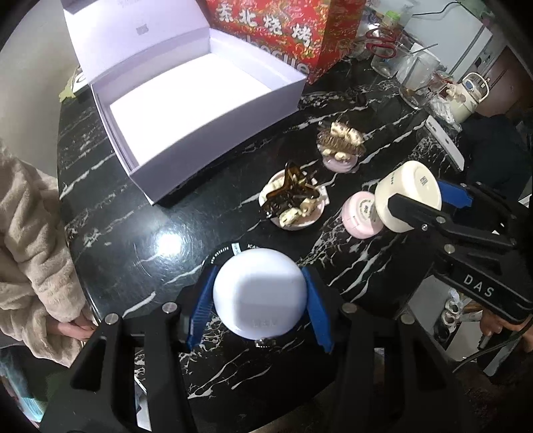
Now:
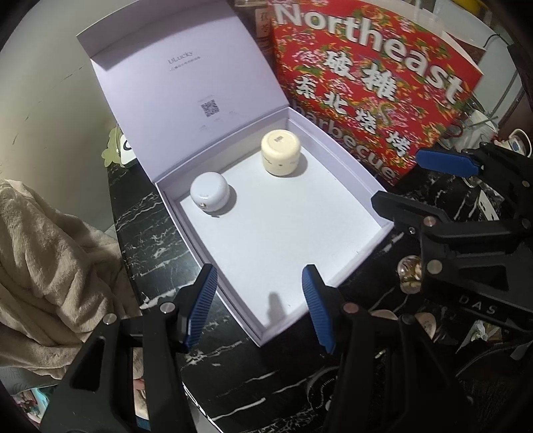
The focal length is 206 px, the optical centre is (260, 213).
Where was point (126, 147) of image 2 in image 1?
[78, 81]
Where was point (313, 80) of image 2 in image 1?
[229, 4]
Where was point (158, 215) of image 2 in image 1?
[91, 119]
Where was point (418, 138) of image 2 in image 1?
[315, 20]
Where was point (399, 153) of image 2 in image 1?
[305, 44]
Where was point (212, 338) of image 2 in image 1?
[108, 211]
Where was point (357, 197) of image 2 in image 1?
[267, 85]
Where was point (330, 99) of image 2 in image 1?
[243, 16]
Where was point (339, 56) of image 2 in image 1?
out of view
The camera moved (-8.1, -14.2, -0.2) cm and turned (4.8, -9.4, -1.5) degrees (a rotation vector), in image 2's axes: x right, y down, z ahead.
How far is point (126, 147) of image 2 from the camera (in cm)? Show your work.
Same point in image 1: (78, 81)
Lens distortion: too large to triangulate
Depth by eye ≈ 31.3 cm
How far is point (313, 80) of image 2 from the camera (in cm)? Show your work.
Same point in image 1: (229, 4)
Lens distortion: too large to triangulate
Depth by eye ≈ 23.4 cm
